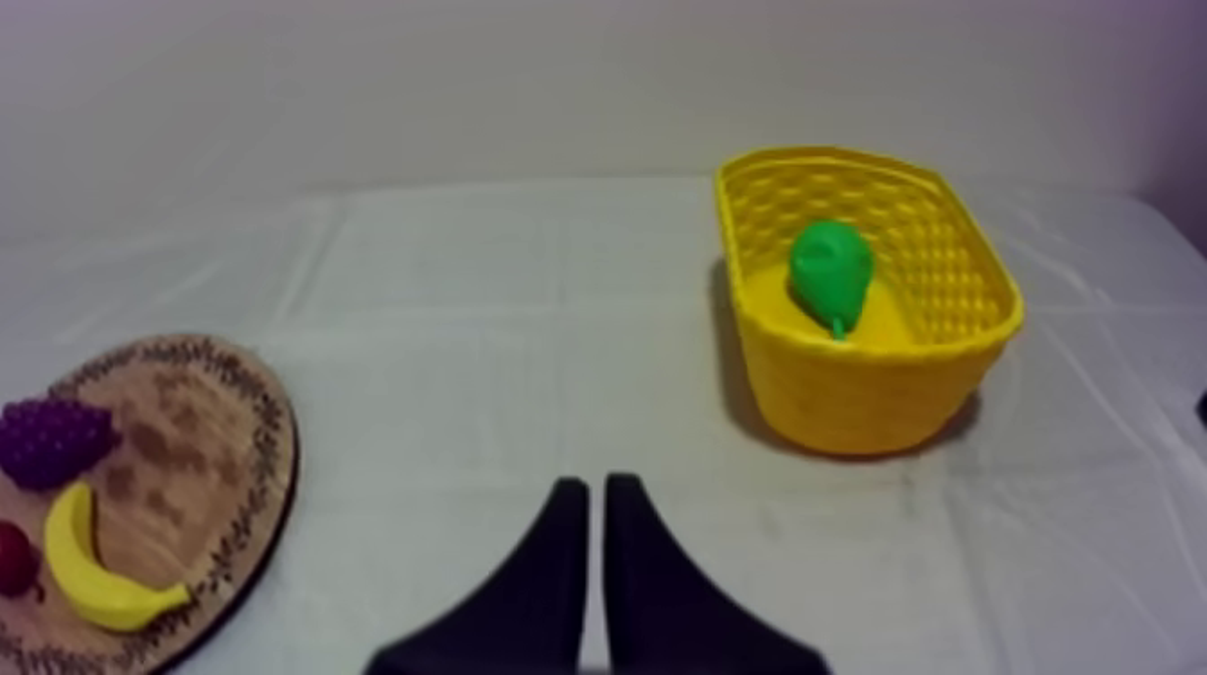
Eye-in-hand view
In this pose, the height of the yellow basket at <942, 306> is 10.2 cm.
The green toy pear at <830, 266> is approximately 6.7 cm in width.
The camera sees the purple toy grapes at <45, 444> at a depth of 35.8 cm.
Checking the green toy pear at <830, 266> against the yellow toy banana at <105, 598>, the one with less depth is the yellow toy banana.
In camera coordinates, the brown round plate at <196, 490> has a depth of 38.2 cm.
